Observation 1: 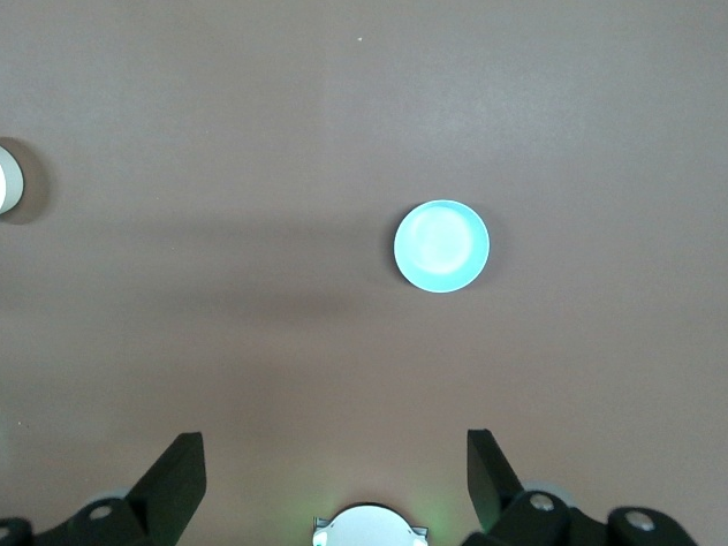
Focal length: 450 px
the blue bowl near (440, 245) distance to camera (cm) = 60.3
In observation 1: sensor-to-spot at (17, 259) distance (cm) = 66.6
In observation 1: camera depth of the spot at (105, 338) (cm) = 68.8
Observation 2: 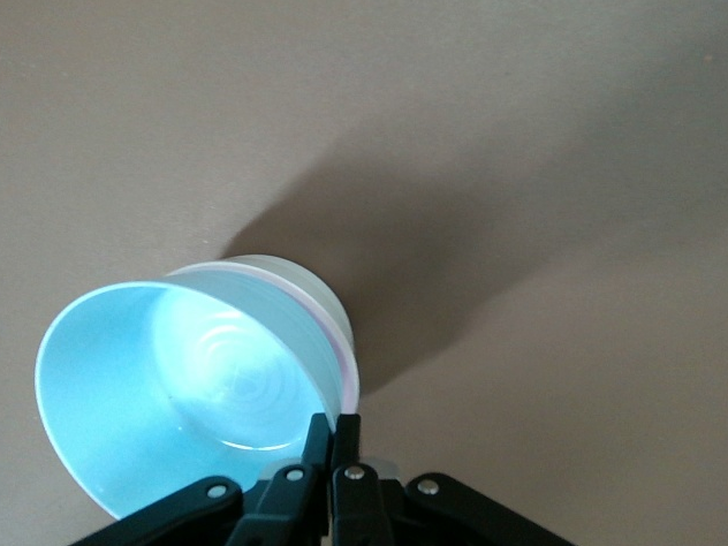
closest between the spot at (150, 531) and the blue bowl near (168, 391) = spot at (150, 531)
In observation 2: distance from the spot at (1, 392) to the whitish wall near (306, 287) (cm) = 25.1
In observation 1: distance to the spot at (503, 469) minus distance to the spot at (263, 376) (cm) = -56.3
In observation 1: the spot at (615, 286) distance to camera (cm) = 60.7
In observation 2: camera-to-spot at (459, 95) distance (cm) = 20.0
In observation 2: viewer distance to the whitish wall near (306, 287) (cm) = 21.3
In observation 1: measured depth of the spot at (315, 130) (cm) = 58.6
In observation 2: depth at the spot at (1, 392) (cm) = 30.4
